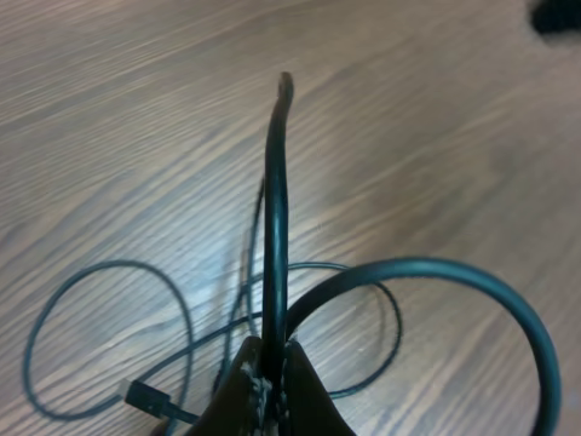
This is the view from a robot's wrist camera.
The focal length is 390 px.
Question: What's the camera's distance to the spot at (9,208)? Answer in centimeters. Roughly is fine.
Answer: It's about 31 cm away.

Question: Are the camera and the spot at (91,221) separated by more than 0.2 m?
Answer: Yes.

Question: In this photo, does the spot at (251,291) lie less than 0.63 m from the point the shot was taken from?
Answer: Yes.

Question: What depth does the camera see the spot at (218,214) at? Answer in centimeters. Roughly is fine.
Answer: The spot at (218,214) sits about 34 cm away.

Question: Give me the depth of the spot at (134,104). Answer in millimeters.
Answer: The spot at (134,104) sits about 364 mm away.

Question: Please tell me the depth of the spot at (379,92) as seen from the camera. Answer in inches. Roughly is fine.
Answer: Depth: 17 in.

